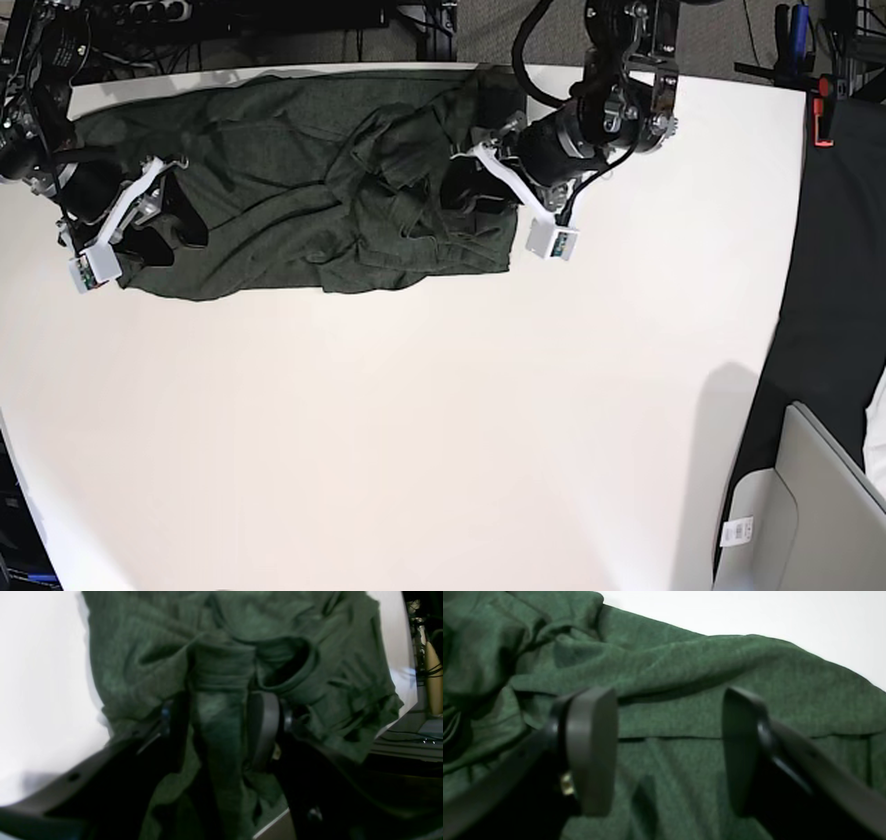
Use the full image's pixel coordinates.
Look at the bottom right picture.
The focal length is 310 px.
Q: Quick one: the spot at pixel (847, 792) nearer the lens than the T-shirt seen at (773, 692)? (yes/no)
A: Yes
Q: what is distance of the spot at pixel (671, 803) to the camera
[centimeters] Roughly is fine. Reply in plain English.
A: Looking through the camera, the spot at pixel (671, 803) is about 20 cm away.
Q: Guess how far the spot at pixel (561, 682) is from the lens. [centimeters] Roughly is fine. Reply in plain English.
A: Along the camera's viewing axis, the spot at pixel (561, 682) is 23 cm out.
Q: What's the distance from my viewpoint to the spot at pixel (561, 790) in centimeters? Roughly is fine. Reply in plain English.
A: The spot at pixel (561, 790) is at a depth of 9 cm.
